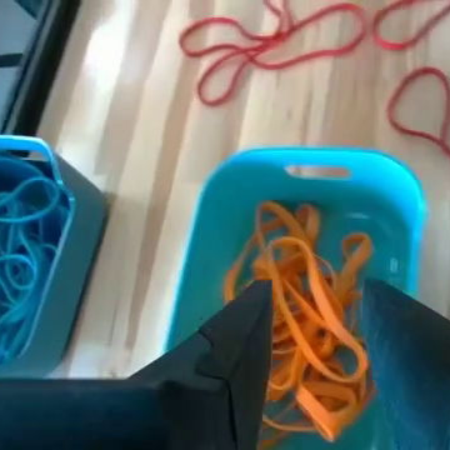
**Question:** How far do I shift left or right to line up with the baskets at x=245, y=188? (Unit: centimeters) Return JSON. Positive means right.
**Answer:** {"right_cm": -3.1}

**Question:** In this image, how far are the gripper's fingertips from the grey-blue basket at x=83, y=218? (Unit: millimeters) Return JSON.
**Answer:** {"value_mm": 200}

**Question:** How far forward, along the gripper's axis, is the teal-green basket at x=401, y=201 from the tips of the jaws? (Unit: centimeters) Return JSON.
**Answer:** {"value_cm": 8.5}

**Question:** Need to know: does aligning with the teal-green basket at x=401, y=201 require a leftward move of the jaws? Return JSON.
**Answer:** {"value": false}

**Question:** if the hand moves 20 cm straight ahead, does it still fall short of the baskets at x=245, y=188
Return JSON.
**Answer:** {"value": false}

